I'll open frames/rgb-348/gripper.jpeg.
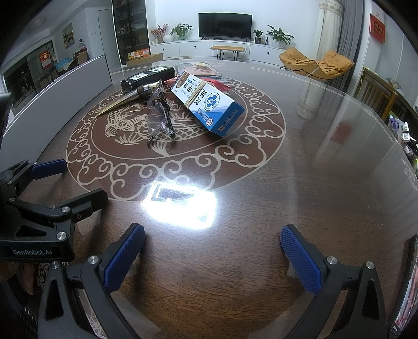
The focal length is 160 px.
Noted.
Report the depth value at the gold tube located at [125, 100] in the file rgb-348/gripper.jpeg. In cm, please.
24.0cm
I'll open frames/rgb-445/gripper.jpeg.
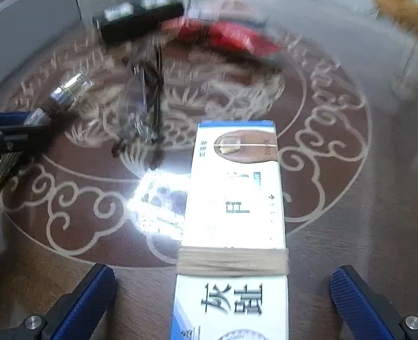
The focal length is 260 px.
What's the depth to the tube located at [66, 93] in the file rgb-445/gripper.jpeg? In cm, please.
20.5cm
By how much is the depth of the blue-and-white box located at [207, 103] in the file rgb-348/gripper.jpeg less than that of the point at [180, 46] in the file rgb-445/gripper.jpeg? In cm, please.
9.1cm
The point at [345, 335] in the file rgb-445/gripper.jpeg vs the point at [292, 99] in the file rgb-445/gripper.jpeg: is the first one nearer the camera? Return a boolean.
true
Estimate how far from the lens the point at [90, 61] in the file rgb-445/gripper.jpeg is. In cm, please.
26.1cm
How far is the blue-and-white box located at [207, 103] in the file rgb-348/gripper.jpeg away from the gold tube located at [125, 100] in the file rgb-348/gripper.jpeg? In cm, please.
17.5cm
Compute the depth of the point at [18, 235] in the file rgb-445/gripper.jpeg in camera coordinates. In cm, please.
13.4cm
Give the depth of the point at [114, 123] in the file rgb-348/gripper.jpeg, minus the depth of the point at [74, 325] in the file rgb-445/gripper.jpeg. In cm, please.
14.1cm
